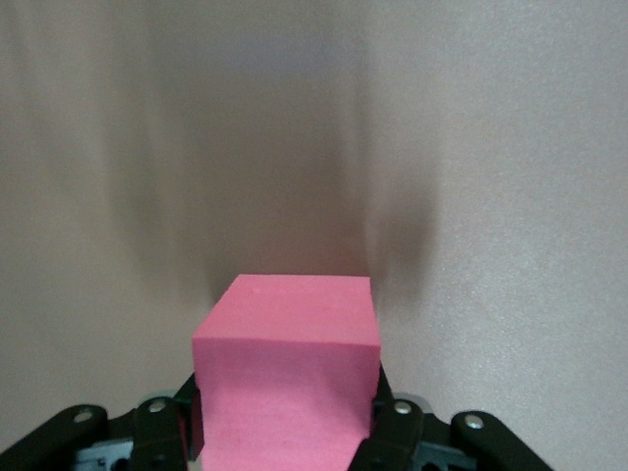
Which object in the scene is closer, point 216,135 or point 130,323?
point 216,135

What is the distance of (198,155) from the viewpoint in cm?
16.7

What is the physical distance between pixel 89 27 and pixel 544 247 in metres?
0.210

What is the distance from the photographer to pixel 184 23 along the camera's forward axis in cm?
15.4

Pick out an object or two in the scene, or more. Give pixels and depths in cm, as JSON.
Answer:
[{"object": "bright pink block", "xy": [286, 358], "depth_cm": 11.9}]

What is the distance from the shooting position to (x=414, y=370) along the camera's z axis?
172 mm

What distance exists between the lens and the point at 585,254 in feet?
0.476

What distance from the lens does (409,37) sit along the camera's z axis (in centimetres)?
13.9

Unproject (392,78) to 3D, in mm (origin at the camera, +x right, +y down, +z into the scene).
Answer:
(28, -61, 144)

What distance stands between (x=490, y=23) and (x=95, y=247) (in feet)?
0.654

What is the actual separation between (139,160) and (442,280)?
0.475 feet

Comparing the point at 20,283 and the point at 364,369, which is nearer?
the point at 364,369

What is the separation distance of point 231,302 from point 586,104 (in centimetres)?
14.7

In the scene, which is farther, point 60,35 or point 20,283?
point 20,283

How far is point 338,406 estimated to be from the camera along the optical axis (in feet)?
0.397

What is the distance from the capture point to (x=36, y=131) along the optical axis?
0.593ft

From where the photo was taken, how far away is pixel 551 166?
0.140 metres

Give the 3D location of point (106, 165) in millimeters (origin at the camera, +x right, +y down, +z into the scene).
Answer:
(-99, -35, 178)
